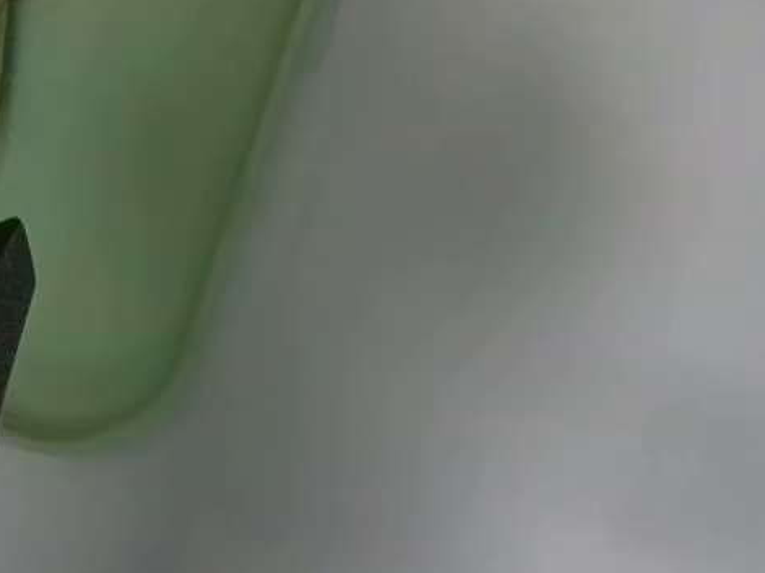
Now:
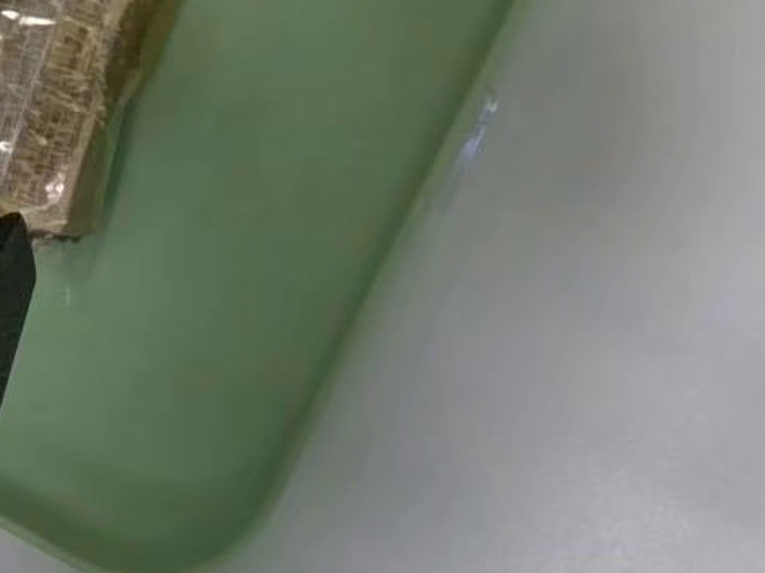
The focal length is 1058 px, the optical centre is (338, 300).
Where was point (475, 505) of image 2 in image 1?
[379, 332]
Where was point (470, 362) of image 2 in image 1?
[356, 201]
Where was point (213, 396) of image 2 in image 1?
[124, 269]
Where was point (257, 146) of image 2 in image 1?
[135, 34]
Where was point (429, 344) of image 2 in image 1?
[317, 191]
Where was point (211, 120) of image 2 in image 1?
[91, 17]
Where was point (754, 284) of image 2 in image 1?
[602, 93]
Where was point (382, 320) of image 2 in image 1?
[271, 175]
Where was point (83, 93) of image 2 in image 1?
out of view
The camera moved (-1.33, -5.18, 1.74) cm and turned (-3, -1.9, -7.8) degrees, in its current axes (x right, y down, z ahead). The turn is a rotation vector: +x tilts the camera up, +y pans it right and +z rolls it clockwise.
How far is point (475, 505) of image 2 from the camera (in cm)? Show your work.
Same point in image 1: (379, 332)
Lens distortion: small
Corrected for the turn = (379, 332) rotated by (3, 1.9, 7.8) degrees = (413, 284)
Disparity in y = 284 − 505 = -221 px
Pixels from centre = 284 − 300 = -16 px
Depth = (focal length × move down − pixels from centre × move ahead) / disparity = (1058 × (-5.18) − (-16) × 1.74) / (-221) = (-5480.44 − (-27.84)) / (-221) = -5452.6 / (-221) = 24.7 cm
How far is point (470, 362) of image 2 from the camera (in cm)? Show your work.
Same point in image 1: (356, 201)
Lens distortion: small
Corrected for the turn = (356, 201) rotated by (3, 1.9, 7.8) degrees = (408, 151)
Disparity in y = 151 − 362 = -211 px
Pixels from centre = 151 − 300 = -149 px
Depth = (focal length × move down − pixels from centre × move ahead) / disparity = (1058 × (-5.18) − (-149) × 1.74) / (-211) = (-5480.44 − (-259.26)) / (-211) = -5221.18 / (-211) = 24.7 cm
